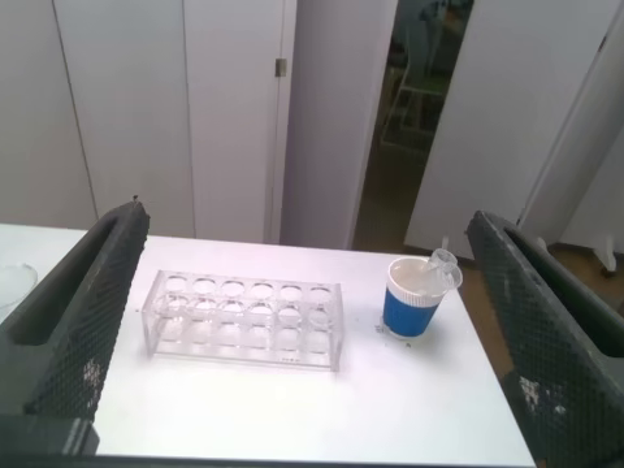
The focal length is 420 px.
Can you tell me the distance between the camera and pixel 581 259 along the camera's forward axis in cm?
198.1

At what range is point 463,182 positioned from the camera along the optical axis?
1.689m

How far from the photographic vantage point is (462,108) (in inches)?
60.75

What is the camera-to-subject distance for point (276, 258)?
691 mm

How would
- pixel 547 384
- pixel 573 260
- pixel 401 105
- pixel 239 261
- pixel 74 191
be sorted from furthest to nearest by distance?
pixel 401 105 > pixel 573 260 > pixel 74 191 > pixel 239 261 > pixel 547 384

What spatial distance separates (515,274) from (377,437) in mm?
409

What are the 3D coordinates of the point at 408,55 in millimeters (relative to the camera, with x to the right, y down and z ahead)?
(598, -1114, 2703)

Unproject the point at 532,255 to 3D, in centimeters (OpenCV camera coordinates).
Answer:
(5.2, 0.5, 10.6)

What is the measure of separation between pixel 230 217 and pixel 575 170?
52.53 inches

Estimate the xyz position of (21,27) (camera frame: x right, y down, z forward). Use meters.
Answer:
(-0.850, -0.605, 1.158)

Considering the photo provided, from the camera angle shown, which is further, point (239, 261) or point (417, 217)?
point (417, 217)

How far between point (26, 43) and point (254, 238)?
904 millimetres

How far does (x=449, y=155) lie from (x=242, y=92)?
0.867 metres

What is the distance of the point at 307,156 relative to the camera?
137.4 cm

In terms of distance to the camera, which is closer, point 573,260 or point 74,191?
point 74,191

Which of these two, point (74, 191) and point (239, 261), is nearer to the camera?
point (239, 261)

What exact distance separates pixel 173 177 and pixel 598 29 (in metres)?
1.403

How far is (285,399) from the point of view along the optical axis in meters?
0.477

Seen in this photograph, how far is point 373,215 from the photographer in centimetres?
217.5

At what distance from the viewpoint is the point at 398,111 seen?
9.519 feet

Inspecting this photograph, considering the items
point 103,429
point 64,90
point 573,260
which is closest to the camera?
point 103,429

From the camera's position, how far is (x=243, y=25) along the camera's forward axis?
105.4 cm

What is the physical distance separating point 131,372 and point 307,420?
0.213m
